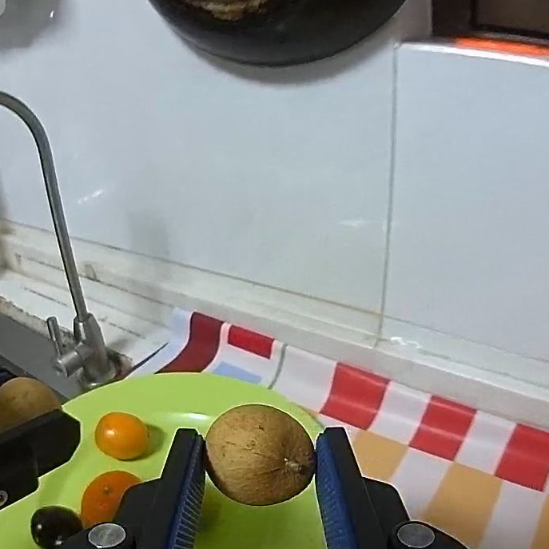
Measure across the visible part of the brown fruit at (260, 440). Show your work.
True span ≈ 2.4 cm
Edges: (260, 404), (260, 505)
Span in pixels = 505 − 404 = 101 px
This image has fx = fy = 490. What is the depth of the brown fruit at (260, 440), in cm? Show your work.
Depth = focal length × true span ÷ span in pixels = 490 × 2.4 ÷ 101 = 11.6 cm
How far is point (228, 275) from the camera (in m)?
0.408
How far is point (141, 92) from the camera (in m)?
0.366
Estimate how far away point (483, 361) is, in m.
0.311
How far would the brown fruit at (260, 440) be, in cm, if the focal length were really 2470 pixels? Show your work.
Depth = focal length × true span ÷ span in pixels = 2470 × 2.4 ÷ 101 = 58.7 cm
